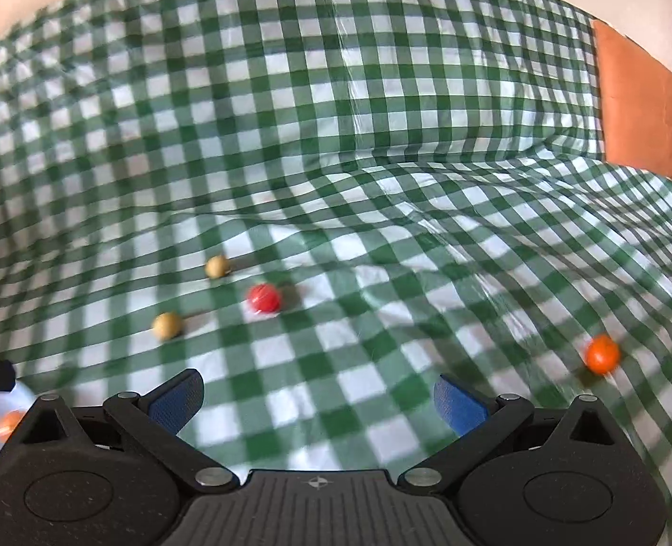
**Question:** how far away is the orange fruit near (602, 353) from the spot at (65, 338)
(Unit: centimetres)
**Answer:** 55.4

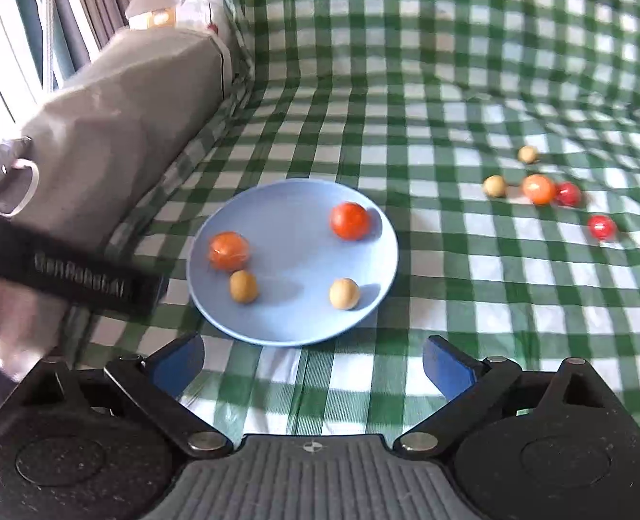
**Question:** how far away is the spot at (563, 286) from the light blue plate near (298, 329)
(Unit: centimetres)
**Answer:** 26.8

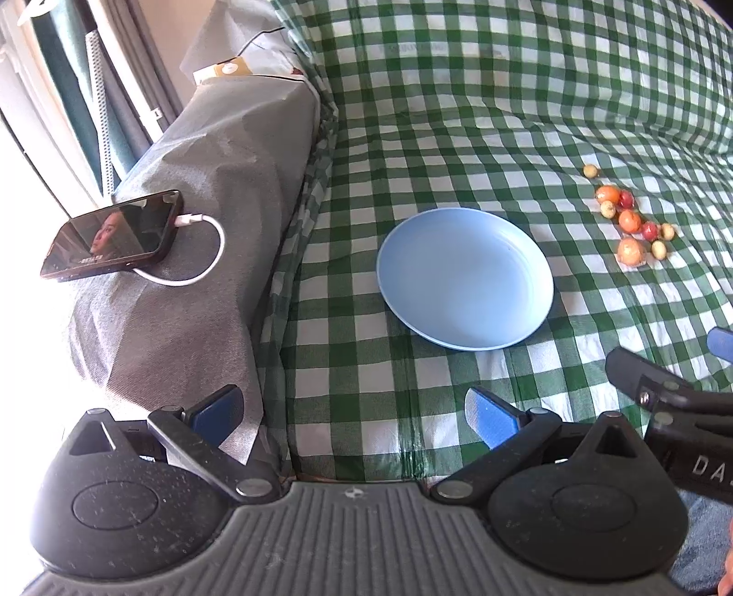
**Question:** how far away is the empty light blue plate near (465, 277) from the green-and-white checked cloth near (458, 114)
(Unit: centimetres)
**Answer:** 38.2

